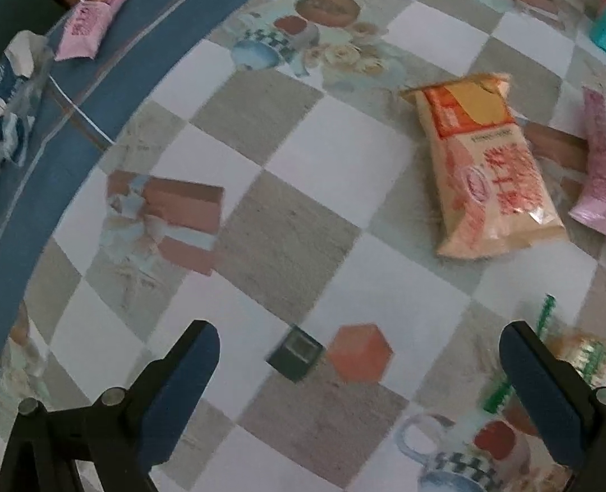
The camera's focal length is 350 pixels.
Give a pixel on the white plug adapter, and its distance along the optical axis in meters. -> I can't spot any white plug adapter.
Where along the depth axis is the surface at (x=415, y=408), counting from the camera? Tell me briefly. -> In this image, the depth of the surface at (x=415, y=408) is roughly 0.15 m.
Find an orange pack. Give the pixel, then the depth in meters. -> (x=487, y=167), 0.14 m
